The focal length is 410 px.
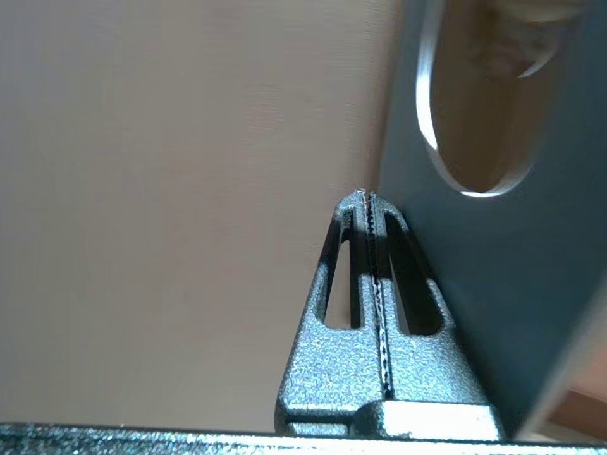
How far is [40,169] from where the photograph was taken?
0.275 meters

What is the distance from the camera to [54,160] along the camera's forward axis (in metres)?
0.266

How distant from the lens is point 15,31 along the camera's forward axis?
22.1 centimetres

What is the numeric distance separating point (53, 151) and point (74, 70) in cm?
6.7

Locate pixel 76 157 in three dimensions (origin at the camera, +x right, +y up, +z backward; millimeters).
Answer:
(-139, 43, -257)

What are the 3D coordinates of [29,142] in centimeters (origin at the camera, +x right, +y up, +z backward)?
(-17.3, 5.4, -26.5)

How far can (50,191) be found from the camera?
283mm

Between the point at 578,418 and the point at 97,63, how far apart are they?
2.376 feet

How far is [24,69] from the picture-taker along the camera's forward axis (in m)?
0.234

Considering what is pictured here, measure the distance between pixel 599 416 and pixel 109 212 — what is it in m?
0.684

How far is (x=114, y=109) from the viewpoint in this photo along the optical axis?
8.74 inches

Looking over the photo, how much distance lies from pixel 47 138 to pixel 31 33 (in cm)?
6.3

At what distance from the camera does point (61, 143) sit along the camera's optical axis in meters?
0.256

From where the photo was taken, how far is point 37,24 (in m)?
0.212

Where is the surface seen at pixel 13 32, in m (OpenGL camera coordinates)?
(-0.153, 0.103, -0.222)

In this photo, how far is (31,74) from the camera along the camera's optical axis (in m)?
0.234
